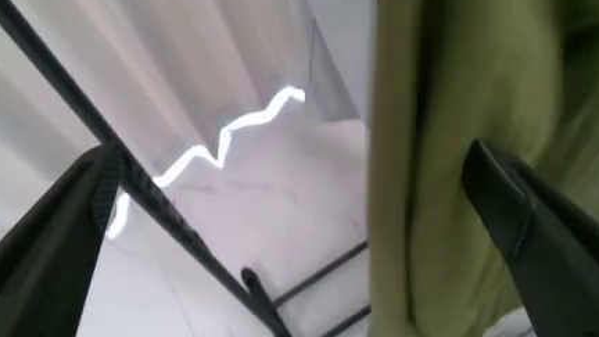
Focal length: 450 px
Question: Depth ordering question: the point at column 219, row 104 in front of the point at column 233, row 10 relative to the camera?
Answer: no

Question: what is distance of the point at column 358, row 56 to the camera
Answer: 2.1 feet

Question: I want to know how far the point at column 358, row 56 is from the point at column 343, row 247.
Answer: 2.3 feet

Question: how far between the point at column 286, row 212 and the point at column 219, row 104
Answer: 1.3 feet

